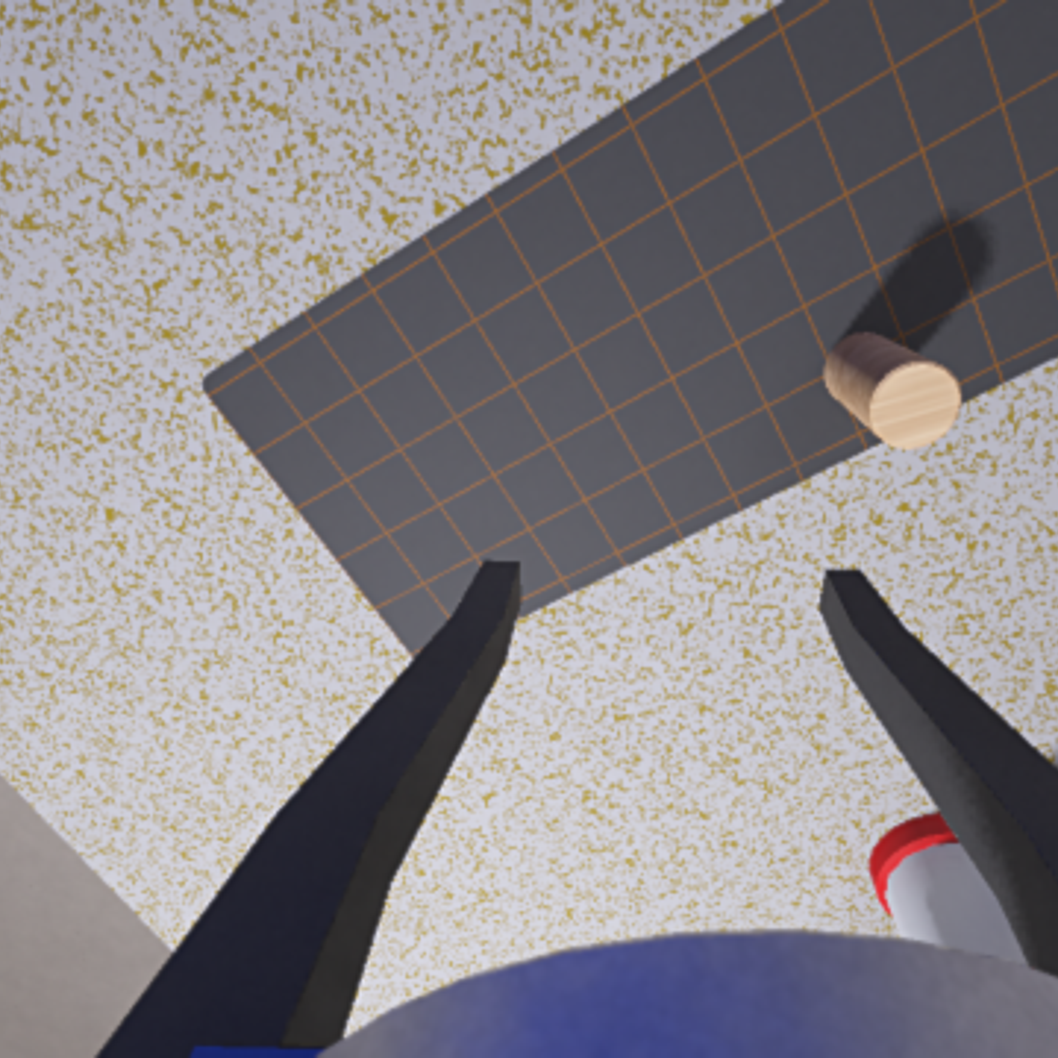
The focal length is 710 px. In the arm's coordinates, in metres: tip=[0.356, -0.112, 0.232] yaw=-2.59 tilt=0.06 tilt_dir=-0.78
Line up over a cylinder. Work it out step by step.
Cylinder: at (894, 389)
Where the gripper would land: (652, 364)
Gap right in the picture ≈ 0.096 m
Gap up in the picture ≈ 0.007 m (as if seen from straight overhead; perspective puts the point's pixel below the landing spot)
Picture right, in the arm's axes = (cos(yaw), sin(yaw)) = (cos(-2.59), sin(-2.59)) = (-0.852, -0.524)
Picture up, in the arm's axes = (-sin(yaw), cos(yaw)) = (0.524, -0.852)
Move = gap right * picture right + gap up * picture up = 0.096 * (-0.852, -0.524) + 0.007 * (0.524, -0.852) = (-0.078, -0.056) m
Goal = tip + move = (0.356, -0.112) + (-0.078, -0.056) = (0.278, -0.168) m
Length of the move = sqrt((-0.078)^2 + (-0.056)^2) = 0.096 m
Already lined up (within 0.02 m)? 0.096 >= 0.02, so no
